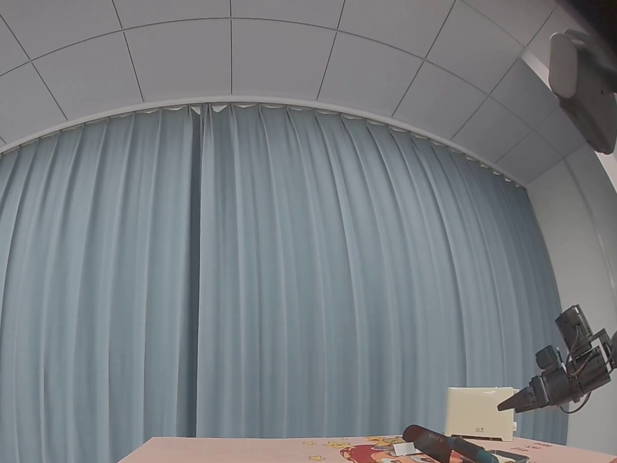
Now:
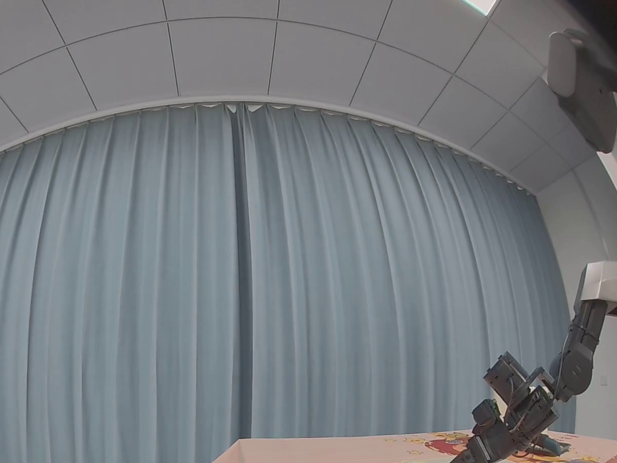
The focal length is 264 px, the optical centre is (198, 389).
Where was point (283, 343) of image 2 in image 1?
[232, 343]
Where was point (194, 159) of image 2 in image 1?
[153, 163]
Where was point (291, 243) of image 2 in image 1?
[243, 242]
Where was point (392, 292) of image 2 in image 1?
[352, 289]
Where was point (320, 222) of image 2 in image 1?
[276, 220]
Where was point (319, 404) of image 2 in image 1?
[270, 404]
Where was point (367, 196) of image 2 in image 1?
[330, 190]
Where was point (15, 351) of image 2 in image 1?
out of view
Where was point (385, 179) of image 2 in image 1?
[351, 172]
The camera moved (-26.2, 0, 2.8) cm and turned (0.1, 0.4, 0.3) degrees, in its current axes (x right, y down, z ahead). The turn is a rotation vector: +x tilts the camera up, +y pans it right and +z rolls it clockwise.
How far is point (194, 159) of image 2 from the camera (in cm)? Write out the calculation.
Same point in image 1: (153, 163)
Lens distortion: too large to triangulate
Estimated depth ≈ 124.8 cm
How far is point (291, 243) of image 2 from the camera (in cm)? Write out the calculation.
Same point in image 1: (243, 242)
Lens distortion: too large to triangulate
Estimated depth ≈ 121.3 cm
